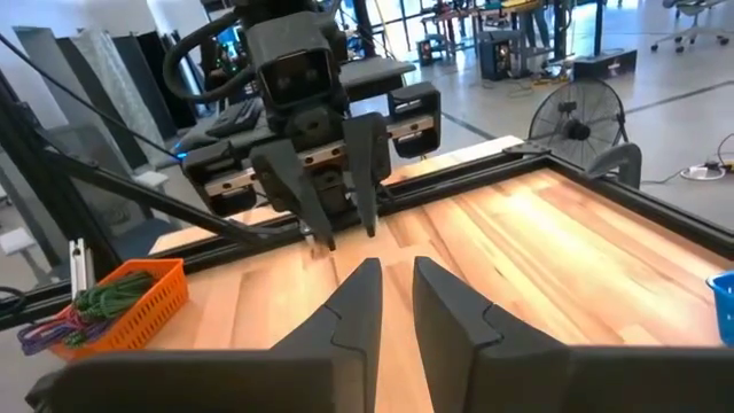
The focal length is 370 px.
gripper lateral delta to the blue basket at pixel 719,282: right: 26 centimetres
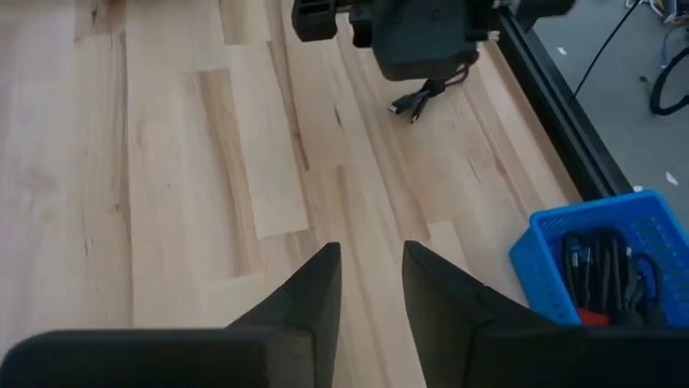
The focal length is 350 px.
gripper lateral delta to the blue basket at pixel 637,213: right: 22 centimetres
